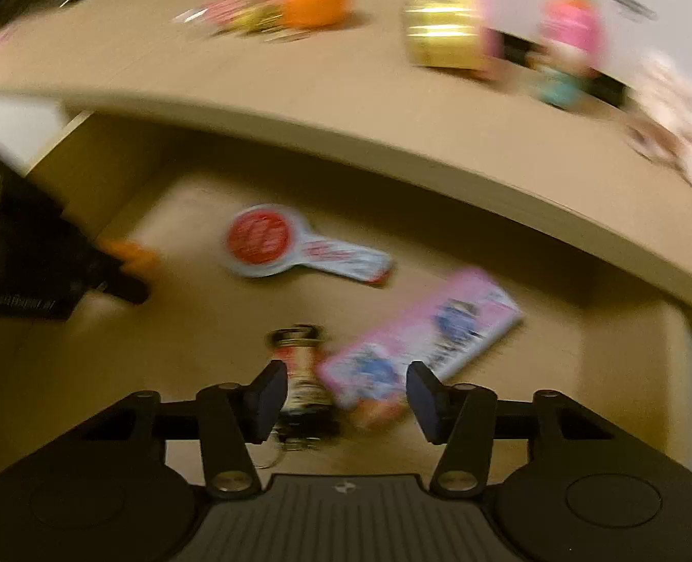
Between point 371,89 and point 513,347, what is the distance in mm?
168

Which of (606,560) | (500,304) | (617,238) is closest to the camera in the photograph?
(606,560)

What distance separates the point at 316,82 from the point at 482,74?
0.082m

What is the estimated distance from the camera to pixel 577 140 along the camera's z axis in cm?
14.5

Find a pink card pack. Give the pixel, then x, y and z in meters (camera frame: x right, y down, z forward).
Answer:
(433,342), at (0.049, 0.035, 0.211)

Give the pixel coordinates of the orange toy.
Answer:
[133,252]

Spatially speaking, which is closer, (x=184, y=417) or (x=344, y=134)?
(x=184, y=417)

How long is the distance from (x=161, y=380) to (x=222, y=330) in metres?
0.049

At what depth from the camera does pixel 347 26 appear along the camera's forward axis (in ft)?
0.666

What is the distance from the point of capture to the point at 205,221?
0.865ft

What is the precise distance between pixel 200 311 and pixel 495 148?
7.40 inches

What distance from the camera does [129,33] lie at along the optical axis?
215 millimetres

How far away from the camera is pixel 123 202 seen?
271 mm

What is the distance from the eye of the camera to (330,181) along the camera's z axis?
28.5cm

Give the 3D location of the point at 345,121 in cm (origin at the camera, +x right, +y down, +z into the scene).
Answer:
(0.0, -6.2, 14.1)

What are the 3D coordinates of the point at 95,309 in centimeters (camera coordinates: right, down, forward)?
(-17.8, 2.0, 22.9)

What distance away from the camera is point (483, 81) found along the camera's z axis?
167 mm

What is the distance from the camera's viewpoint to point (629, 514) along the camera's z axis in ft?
0.129

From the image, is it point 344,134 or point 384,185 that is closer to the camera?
point 344,134
